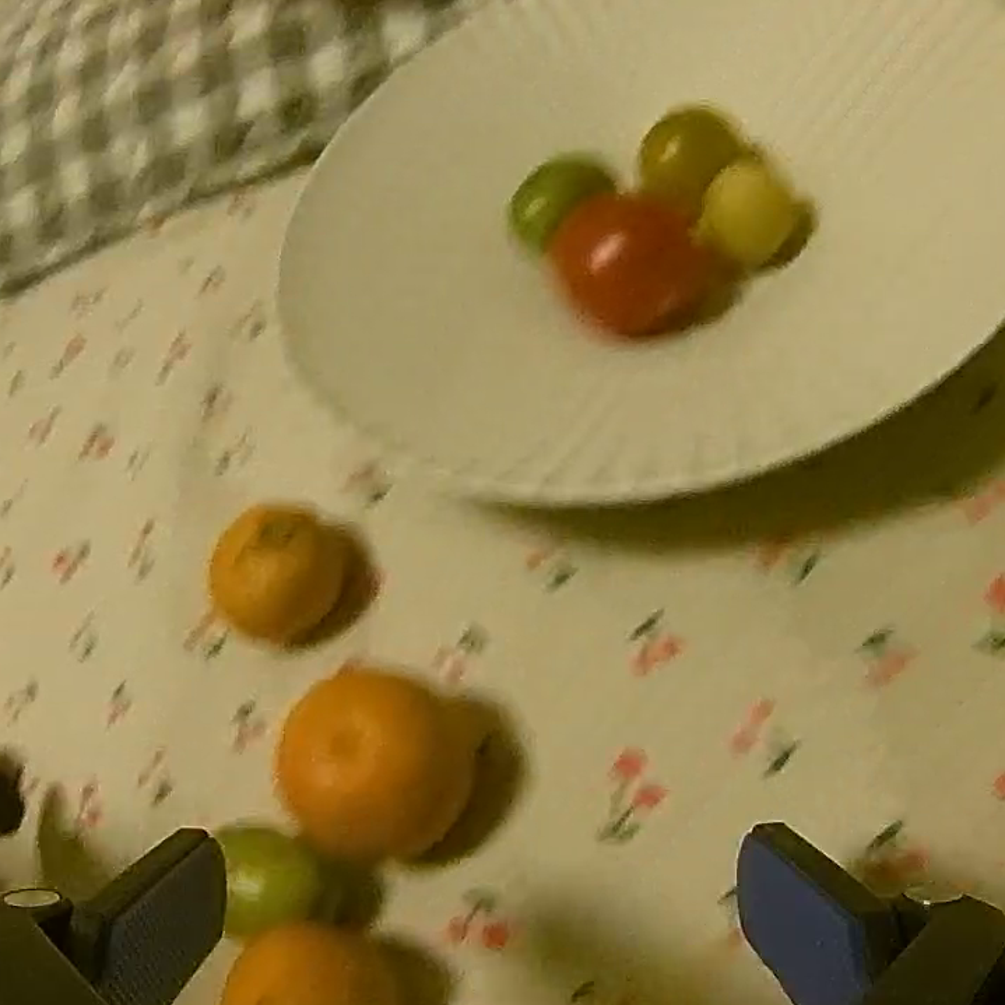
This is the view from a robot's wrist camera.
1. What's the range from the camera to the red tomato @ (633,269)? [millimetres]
239
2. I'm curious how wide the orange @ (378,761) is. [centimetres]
4.2
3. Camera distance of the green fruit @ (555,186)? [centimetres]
26.3
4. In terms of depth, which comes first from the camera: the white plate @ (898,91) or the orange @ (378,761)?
orange
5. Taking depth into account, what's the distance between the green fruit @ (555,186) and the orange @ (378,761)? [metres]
0.158
